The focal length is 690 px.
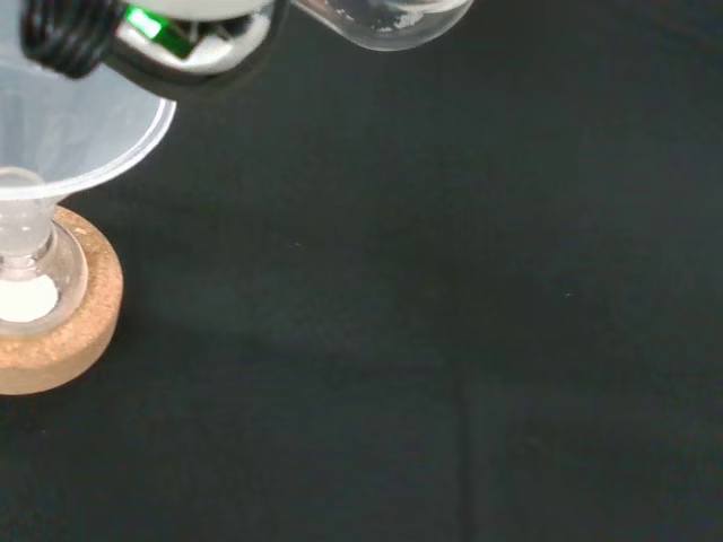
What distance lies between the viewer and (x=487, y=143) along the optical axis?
0.486 m

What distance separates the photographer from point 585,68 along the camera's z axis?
0.581 metres

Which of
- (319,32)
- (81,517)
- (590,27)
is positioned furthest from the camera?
(590,27)

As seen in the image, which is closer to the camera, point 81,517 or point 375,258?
point 81,517

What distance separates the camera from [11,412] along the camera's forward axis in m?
0.289

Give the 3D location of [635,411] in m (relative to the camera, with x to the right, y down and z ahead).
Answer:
(0.165, 0.085, 0.423)

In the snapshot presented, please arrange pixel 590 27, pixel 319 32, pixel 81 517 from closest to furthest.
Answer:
pixel 81 517 < pixel 319 32 < pixel 590 27

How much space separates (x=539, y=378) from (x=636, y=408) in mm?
69

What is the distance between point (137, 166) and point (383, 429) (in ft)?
0.622

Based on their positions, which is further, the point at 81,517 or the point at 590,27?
the point at 590,27

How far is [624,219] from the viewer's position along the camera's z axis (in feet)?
1.660

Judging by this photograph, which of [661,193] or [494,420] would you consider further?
[661,193]

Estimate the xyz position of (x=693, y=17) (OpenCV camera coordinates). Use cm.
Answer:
(33.0, -25.7, 70.0)

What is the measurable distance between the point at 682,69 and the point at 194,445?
0.563m

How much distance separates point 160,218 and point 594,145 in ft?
1.117

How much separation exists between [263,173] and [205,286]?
0.272 ft

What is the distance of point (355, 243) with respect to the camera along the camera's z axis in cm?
39.9

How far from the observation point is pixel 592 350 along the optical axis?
1.419 ft

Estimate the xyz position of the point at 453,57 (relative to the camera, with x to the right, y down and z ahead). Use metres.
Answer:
(0.066, -0.161, 0.518)

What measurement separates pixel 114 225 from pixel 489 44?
13.20 inches

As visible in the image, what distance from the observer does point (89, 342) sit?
285mm

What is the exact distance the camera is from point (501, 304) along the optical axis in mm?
420

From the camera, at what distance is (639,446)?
0.412m
